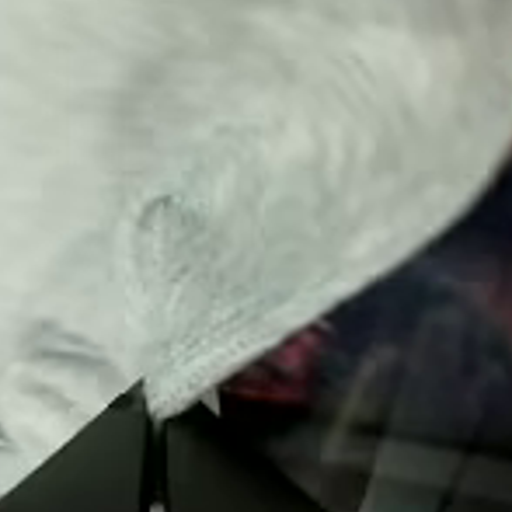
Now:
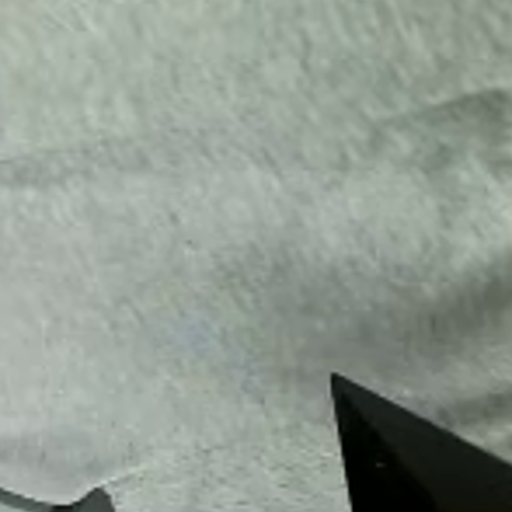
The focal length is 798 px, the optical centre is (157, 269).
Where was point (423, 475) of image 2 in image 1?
on the gripper
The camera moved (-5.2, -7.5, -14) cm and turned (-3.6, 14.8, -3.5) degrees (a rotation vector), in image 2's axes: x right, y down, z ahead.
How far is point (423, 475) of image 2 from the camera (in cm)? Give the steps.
In image 1: it moves with the camera, so can't triangulate
Depth ≈ 14.0 cm
